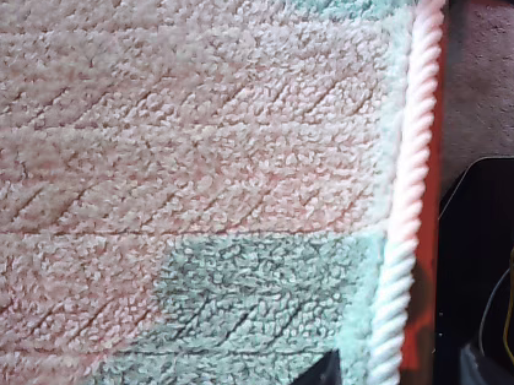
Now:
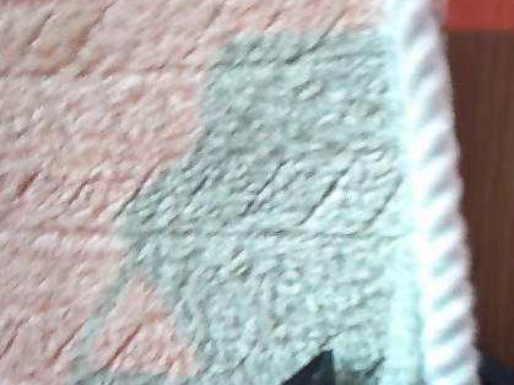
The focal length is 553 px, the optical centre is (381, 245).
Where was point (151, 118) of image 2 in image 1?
[110, 267]
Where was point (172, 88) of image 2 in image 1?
[128, 247]
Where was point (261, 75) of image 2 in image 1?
[197, 241]
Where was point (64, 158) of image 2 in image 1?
[34, 295]
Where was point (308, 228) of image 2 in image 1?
[223, 348]
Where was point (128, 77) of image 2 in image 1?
[95, 238]
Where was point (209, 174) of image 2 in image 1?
[150, 309]
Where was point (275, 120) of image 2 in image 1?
[204, 271]
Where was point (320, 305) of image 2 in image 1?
out of view
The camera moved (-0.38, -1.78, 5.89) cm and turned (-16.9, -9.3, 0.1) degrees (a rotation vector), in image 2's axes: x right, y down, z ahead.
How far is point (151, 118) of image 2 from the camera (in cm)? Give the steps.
Same point in image 1: (110, 267)
Lens distortion: small
Without the rotation = (110, 267) rotated by (16.9, 9.3, -0.1) degrees = (208, 105)
Disparity in x = 208 - 151 = 57 px
Pixels from centre = 208 - 381 = -173 px
Depth = (focal length × move right - pixels from centre × move ahead) / disparity = (553 × (-0.38) - (-173) × 5.89) / 57 = (-210.14 - (-1018.97)) / 57 = 808.83 / 57 = 14.2 cm
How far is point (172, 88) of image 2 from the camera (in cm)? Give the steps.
Same point in image 1: (128, 247)
Lens distortion: small
Without the rotation = (128, 247) rotated by (16.9, 9.3, -0.1) degrees = (222, 84)
Disparity in x = 222 - 172 = 50 px
Pixels from centre = 222 - 381 = -159 px
Depth = (focal length × move right - pixels from centre × move ahead) / disparity = (553 × (-0.38) - (-159) × 5.89) / 50 = (-210.14 - (-936.51)) / 50 = 726.37 / 50 = 14.5 cm
